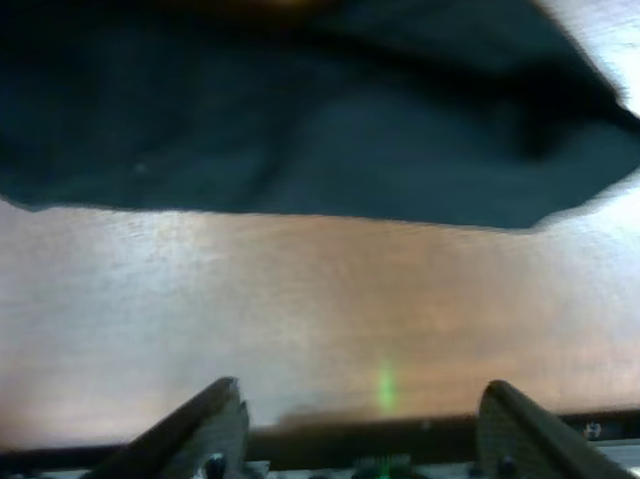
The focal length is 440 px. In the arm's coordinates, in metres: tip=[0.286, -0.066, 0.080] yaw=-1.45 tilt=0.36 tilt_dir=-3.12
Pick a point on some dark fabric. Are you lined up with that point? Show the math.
Dark fabric: at (424, 109)
Spot straight below the gripper: (372, 179)
Error right in the picture ≈ 0.016 m
Error up in the picture ≈ 0.025 m
Picture right, in the arm's axes = (cos(yaw), sin(yaw)) = (cos(-1.45), sin(-1.45)) = (0.121, -0.993)
Picture up, in the arm's axes = (-sin(yaw), cos(yaw)) = (0.993, 0.121)
Move = error right × picture right + error up × picture up = 0.016 × (0.121, -0.993) + 0.025 × (0.993, 0.121) = (0.027, -0.013) m
Target = tip + move = (0.286, -0.066) + (0.027, -0.013) = (0.313, -0.079) m
Distance to move = √(0.027² + (-0.013)²) = 0.030 m
Lined up (within 0.02 m)? 0.030 ≥ 0.02, so no
